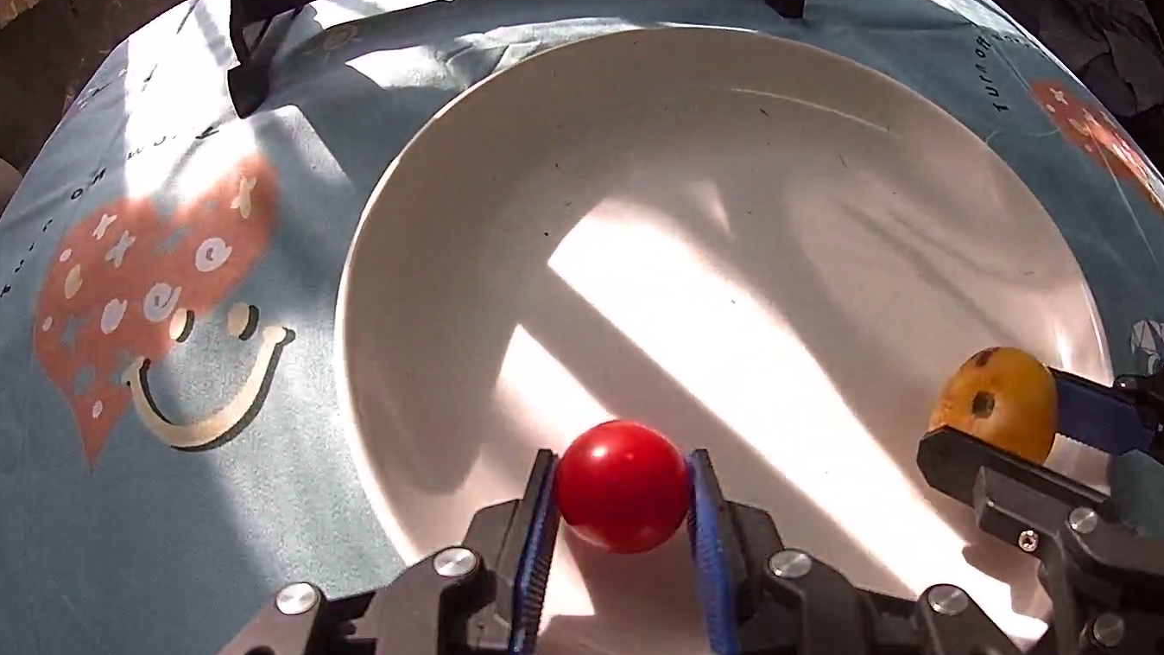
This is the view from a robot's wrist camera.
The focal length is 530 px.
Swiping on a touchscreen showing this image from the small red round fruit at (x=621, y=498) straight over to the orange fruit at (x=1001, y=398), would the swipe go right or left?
Right

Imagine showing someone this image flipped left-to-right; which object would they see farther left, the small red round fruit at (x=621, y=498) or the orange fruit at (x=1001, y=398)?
The orange fruit

